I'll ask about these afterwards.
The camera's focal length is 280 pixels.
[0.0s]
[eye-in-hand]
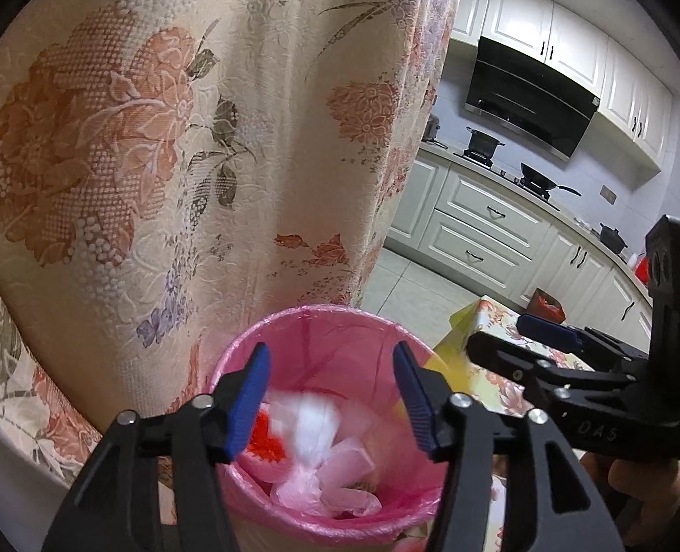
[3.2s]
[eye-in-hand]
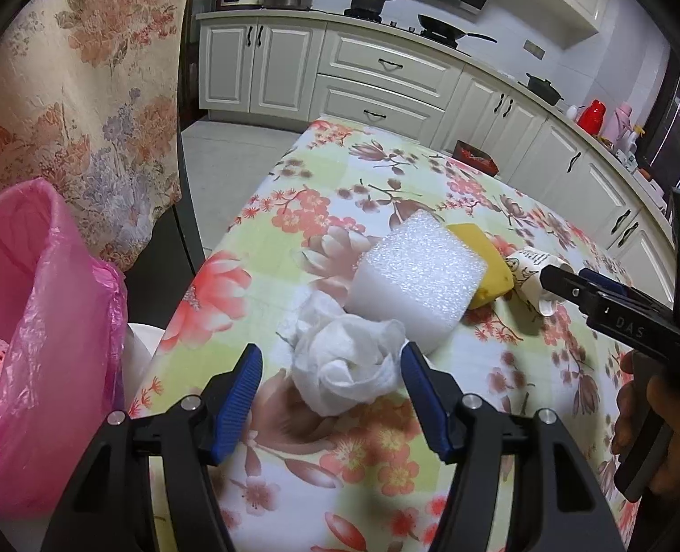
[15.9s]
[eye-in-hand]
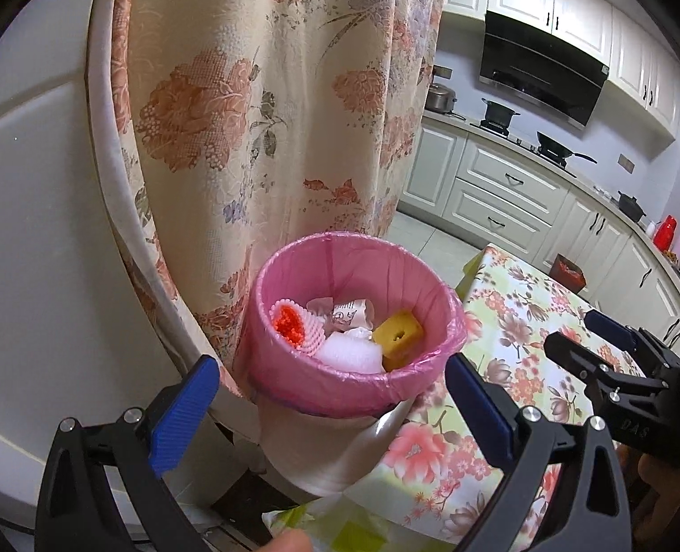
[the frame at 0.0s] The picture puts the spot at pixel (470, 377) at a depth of 36.0 cm.
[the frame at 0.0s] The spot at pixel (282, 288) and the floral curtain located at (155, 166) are 22.9 cm apart.
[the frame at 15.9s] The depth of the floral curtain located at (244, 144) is 20.7 cm.
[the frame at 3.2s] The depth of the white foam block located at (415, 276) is 13.8 cm.
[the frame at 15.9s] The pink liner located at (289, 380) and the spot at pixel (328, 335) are 18.2 cm apart.
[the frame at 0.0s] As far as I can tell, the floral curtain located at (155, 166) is 8.1 cm from the camera.
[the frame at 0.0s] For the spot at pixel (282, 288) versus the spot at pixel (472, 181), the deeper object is the spot at pixel (472, 181).
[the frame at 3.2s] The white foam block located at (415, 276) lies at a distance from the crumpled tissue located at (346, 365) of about 5.8 cm.
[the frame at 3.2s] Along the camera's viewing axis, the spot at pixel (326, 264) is 19.6 cm out.
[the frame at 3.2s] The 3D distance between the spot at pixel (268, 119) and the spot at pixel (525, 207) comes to 158.9 cm.
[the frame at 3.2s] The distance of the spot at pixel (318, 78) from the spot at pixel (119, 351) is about 156.3 cm.
